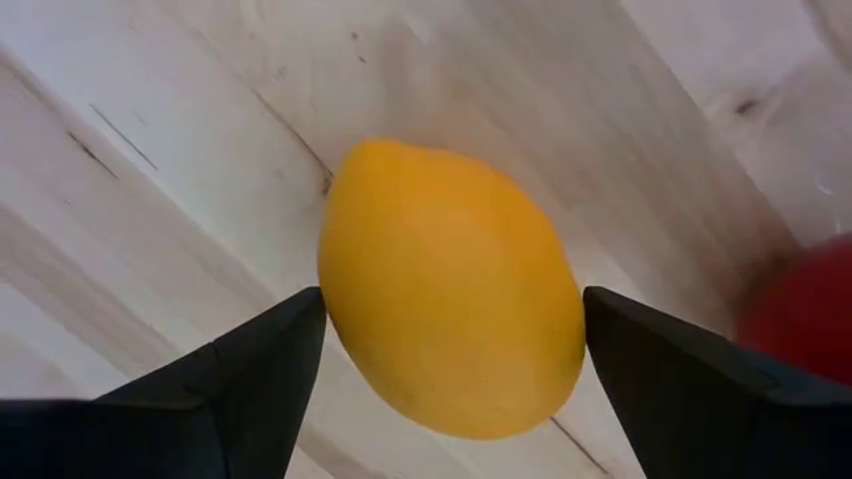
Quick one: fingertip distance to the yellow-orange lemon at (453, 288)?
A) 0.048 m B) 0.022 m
B)
